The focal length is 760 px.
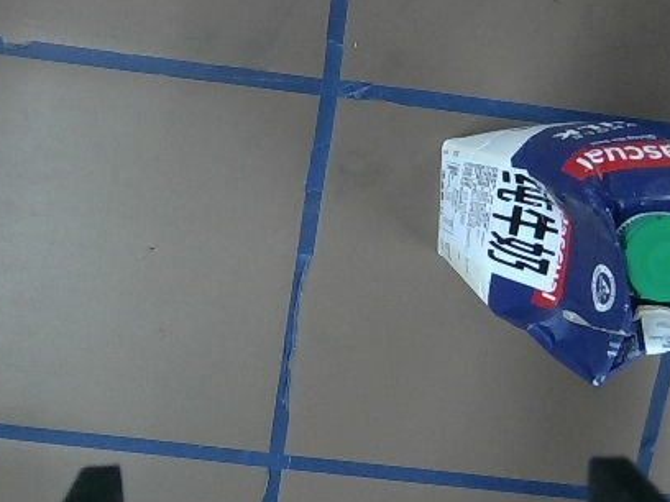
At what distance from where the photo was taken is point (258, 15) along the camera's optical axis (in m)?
0.43

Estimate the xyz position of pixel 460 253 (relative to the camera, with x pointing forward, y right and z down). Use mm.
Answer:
(411, 67, 1)

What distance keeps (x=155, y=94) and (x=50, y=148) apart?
0.07 m

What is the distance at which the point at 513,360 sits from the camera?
19.40 inches

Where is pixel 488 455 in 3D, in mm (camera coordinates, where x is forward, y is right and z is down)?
(508, 99, 132)

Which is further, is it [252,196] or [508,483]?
[508,483]

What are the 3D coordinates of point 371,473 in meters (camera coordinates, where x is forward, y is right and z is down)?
(0.506, 0.024, 0.144)

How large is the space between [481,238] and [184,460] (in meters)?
0.25

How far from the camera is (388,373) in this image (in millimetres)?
489

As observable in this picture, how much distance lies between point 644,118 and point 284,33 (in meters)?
0.22

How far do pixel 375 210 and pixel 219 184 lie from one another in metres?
0.10

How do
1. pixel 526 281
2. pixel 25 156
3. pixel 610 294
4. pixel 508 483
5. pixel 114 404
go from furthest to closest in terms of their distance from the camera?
pixel 508 483
pixel 114 404
pixel 25 156
pixel 526 281
pixel 610 294

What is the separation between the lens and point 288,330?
0.48 metres

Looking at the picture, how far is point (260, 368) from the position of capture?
1.583ft

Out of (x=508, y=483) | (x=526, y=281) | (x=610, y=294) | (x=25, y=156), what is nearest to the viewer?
(x=610, y=294)

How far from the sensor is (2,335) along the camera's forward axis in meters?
0.47

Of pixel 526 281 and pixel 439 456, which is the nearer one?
pixel 526 281

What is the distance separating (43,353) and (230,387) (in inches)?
4.66

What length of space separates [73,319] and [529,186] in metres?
0.29

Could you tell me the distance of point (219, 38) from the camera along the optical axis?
0.43 metres

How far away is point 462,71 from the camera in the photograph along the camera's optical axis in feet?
1.46

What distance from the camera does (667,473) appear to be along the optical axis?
521 millimetres

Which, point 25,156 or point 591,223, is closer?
point 591,223
